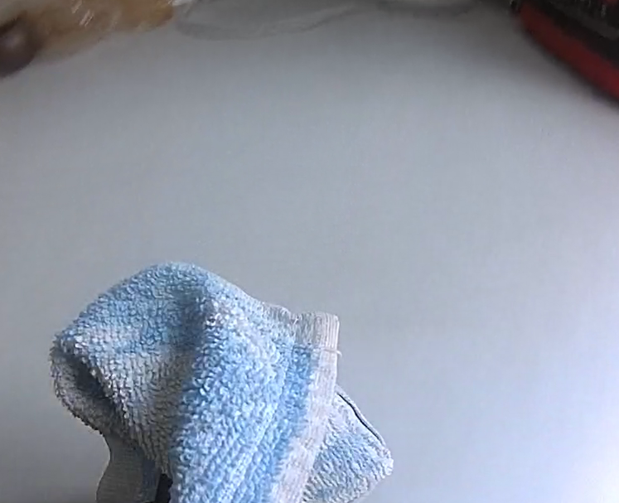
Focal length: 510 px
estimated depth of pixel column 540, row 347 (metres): 0.23
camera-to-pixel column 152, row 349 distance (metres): 0.10
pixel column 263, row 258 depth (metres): 0.28
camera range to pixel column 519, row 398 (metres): 0.22
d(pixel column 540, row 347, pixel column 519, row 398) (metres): 0.03
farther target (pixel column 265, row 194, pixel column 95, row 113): pixel column 95, row 113
